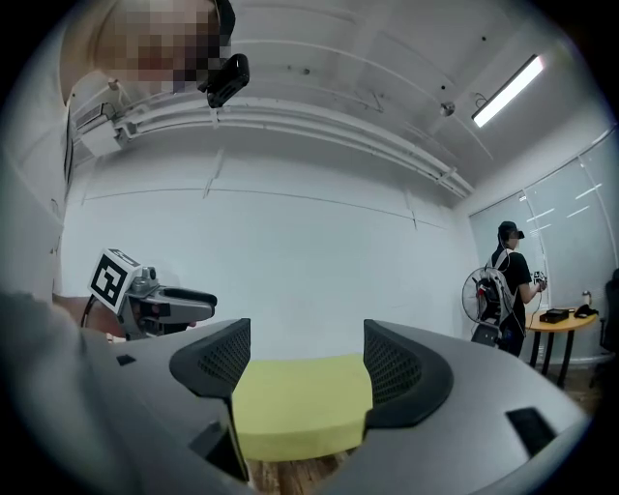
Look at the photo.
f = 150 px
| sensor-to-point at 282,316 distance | 1.05 metres. |
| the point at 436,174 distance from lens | 1.51 metres. |
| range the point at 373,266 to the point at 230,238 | 1.31 metres. |
